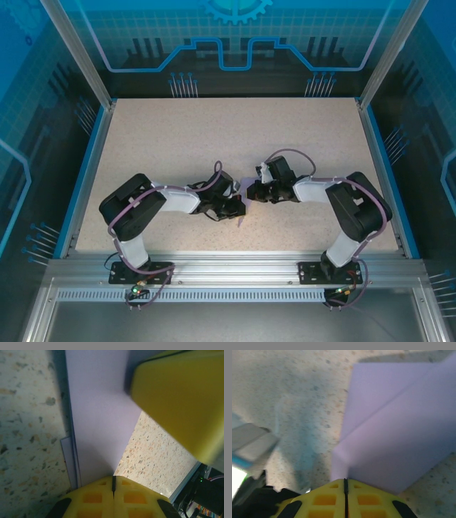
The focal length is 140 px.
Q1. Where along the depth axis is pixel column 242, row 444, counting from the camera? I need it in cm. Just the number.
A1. 7.1

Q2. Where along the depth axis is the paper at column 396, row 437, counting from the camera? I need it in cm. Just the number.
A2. 6.8

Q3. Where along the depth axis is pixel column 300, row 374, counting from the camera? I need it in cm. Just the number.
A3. 14.2

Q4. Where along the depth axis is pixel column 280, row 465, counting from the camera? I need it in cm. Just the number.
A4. 20.7

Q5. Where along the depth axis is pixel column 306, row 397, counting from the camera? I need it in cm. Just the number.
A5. 13.9

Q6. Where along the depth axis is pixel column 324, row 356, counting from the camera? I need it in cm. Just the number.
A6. 11.5

